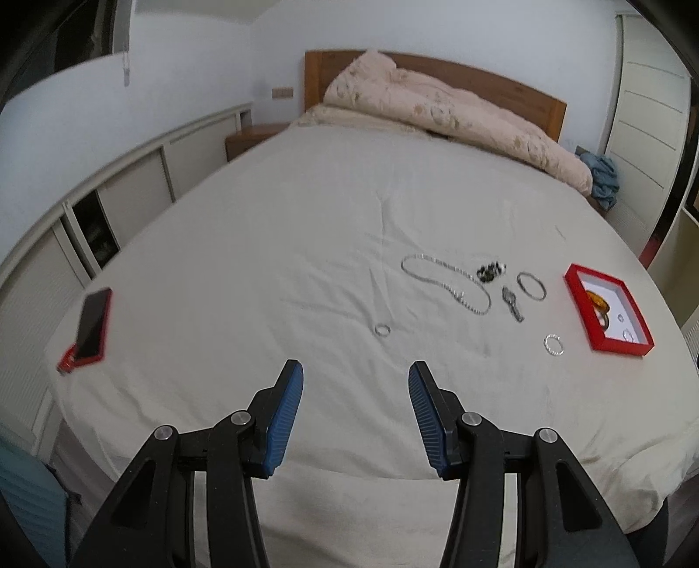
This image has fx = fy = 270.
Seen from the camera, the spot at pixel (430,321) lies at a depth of 36.0 centimeters.
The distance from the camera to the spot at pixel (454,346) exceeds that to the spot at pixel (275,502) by 14.1 centimeters.
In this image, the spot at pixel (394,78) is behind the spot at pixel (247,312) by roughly 87.3 centimeters.
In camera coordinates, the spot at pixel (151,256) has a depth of 44.2 centimeters.
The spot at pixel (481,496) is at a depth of 4.6 centimeters.
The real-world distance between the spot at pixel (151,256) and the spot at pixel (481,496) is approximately 61.8 centimeters.
